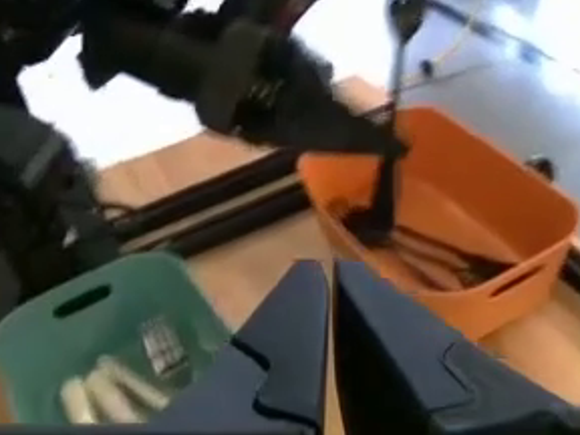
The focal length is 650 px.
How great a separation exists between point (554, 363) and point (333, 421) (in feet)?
0.53

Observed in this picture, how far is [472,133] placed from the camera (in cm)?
54.7

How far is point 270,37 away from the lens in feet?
1.11

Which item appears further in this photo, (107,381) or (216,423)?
(107,381)

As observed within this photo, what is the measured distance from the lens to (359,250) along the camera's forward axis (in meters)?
0.51

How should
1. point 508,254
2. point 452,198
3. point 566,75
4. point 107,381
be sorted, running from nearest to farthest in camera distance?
point 107,381
point 508,254
point 452,198
point 566,75

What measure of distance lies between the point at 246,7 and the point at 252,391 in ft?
1.10

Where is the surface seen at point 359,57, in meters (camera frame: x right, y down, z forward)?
(0.268, -0.621, 2.509)

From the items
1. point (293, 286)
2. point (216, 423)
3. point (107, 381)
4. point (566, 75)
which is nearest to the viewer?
point (216, 423)

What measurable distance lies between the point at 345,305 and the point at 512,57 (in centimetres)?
251.4

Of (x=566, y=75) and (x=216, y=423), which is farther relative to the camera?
(x=566, y=75)

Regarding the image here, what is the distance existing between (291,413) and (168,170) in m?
0.64

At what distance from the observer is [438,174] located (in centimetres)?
60.1

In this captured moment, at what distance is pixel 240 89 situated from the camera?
0.34 meters

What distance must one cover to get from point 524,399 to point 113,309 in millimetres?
466

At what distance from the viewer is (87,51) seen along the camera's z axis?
1.266 feet

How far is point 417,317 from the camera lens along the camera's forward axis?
0.08m

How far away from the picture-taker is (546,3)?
2672 mm

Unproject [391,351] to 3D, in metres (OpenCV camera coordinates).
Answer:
(0.011, 0.014, 0.073)

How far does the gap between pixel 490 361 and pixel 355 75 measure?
29.48 inches

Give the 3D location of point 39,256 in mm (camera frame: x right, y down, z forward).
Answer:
(-196, 30, 506)

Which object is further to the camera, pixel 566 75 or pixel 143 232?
pixel 566 75

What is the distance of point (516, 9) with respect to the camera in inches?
104.80
